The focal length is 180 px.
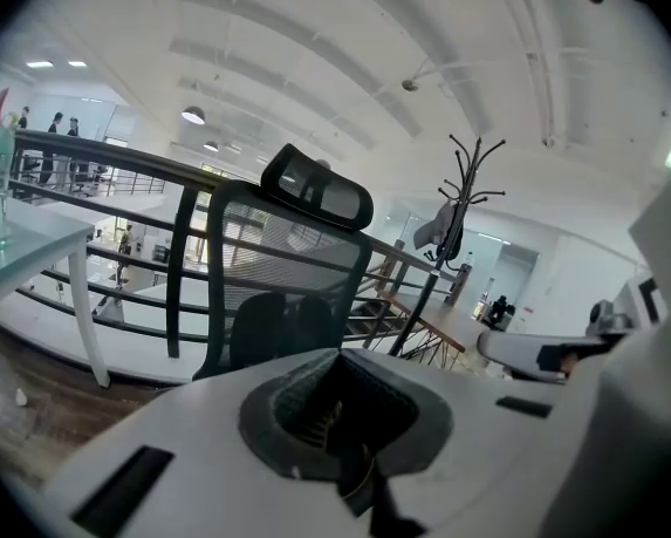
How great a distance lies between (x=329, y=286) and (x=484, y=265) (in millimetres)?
4342

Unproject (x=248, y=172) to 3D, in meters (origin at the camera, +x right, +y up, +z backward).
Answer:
(-2.977, 3.261, -5.188)

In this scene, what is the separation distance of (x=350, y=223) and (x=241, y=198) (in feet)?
1.076

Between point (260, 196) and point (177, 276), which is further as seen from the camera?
point (177, 276)

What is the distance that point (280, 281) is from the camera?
0.456 metres

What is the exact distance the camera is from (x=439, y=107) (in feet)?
6.393

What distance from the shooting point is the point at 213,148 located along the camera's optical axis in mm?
4103

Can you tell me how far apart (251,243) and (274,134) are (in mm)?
5184

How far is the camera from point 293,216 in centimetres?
45.2

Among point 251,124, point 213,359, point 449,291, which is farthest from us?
point 251,124

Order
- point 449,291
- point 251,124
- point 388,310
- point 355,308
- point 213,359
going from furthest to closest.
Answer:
point 251,124
point 355,308
point 449,291
point 388,310
point 213,359

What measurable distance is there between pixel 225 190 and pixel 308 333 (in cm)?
44.6

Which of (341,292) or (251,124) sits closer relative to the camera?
(341,292)

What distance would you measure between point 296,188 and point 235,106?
491.2 centimetres

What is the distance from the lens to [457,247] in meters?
0.765

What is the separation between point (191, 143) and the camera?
3.661 meters

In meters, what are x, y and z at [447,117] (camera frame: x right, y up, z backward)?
(1.907, 2.522, -2.073)

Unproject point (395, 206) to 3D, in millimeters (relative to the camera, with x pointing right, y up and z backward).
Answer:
(1519, 1568, -4184)

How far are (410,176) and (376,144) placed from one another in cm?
121.4

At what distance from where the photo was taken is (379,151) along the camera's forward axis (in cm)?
384.1

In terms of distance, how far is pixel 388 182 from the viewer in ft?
12.921

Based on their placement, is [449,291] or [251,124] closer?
[449,291]

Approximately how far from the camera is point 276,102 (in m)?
2.917
